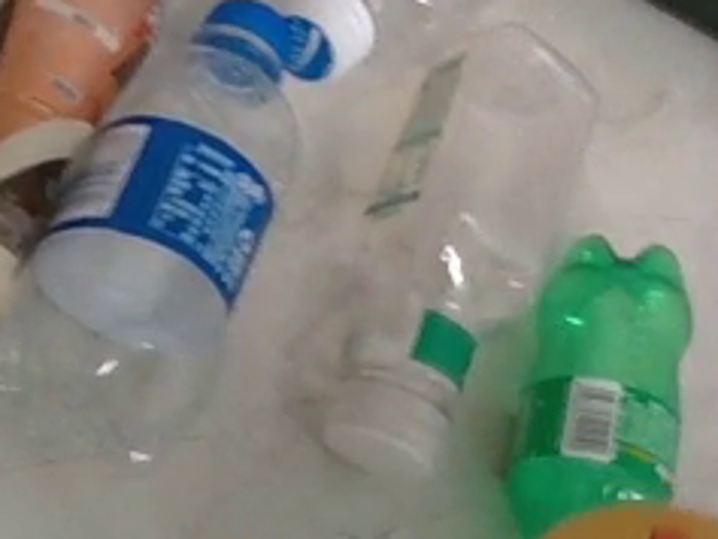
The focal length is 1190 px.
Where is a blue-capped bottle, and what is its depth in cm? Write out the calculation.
Location: (140, 264)
Edge pixels: (61, 191), (253, 265)
Size in the image = √((253 − 61)² + (265 − 191)²) = 206 px
Real size ≈ 5.6 cm
Distance from the camera = focal length × real size / size in the image = 1190 × 5.6 / 206 = 32.3 cm
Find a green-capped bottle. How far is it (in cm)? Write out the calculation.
Location: (598, 425)
Edge pixels: (529, 386), (680, 403)
Size in the image = √((680 − 529)² + (403 − 386)²) = 152 px
Real size ≈ 5.6 cm
Distance from the camera = focal length × real size / size in the image = 1190 × 5.6 / 152 = 43.8 cm
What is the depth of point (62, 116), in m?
0.319
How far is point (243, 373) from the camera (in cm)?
38.7
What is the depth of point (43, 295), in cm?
30.2
